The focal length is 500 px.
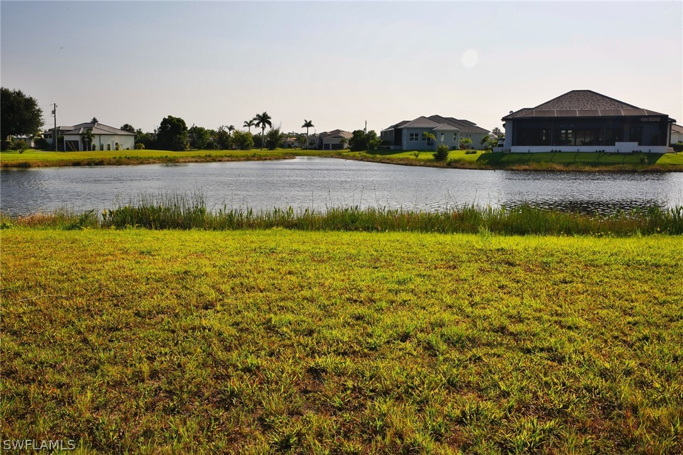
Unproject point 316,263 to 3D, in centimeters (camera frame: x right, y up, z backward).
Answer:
(-40, -58, -805)

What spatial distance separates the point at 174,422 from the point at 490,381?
248cm

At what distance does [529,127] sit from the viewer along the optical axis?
2146 inches

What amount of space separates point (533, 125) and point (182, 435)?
2242 inches

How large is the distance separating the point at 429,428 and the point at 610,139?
57.2m

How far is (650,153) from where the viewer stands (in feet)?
165

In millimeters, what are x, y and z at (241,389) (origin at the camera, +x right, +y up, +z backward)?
(-805, -1299, -3977)

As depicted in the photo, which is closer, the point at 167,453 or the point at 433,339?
the point at 167,453

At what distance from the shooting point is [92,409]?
3.76 metres

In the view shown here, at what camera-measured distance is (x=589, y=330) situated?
5.08m

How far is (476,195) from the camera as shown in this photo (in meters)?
26.3

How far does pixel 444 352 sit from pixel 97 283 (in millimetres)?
4753

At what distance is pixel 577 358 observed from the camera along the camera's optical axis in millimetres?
4465

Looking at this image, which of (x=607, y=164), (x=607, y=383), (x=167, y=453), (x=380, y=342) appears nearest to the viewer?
(x=167, y=453)

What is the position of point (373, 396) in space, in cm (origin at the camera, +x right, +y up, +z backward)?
(26, -133, -392)

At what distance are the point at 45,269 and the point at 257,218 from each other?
7257 mm

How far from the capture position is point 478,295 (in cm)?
625

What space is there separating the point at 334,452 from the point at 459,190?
27.4m

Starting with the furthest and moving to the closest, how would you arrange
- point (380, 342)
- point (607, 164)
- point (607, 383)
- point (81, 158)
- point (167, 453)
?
1. point (81, 158)
2. point (607, 164)
3. point (380, 342)
4. point (607, 383)
5. point (167, 453)

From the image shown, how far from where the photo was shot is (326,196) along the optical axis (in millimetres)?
26484

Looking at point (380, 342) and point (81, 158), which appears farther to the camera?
point (81, 158)

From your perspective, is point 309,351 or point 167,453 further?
point 309,351

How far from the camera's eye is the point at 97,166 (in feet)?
181
